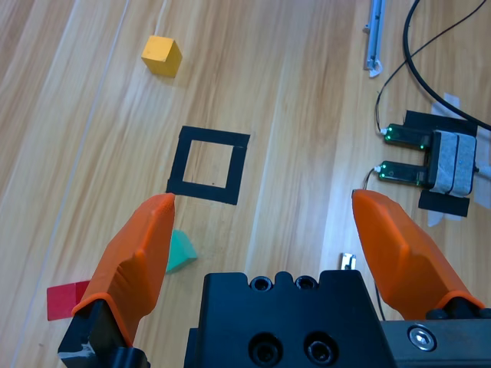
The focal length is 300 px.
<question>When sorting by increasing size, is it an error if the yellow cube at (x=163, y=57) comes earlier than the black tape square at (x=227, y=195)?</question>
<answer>no</answer>
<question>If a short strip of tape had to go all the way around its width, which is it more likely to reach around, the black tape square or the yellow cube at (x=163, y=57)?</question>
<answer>the yellow cube</answer>
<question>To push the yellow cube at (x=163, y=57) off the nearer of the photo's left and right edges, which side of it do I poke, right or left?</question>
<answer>right</answer>
